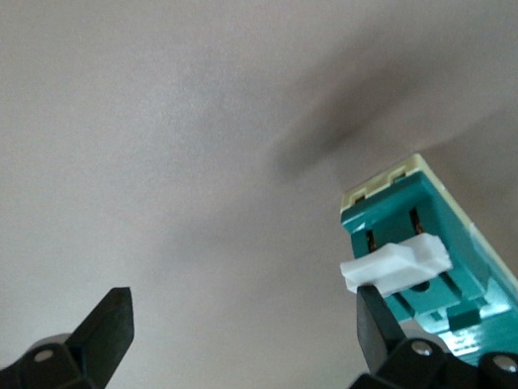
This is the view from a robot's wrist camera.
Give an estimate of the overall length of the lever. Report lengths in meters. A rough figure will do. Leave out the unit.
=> 0.04
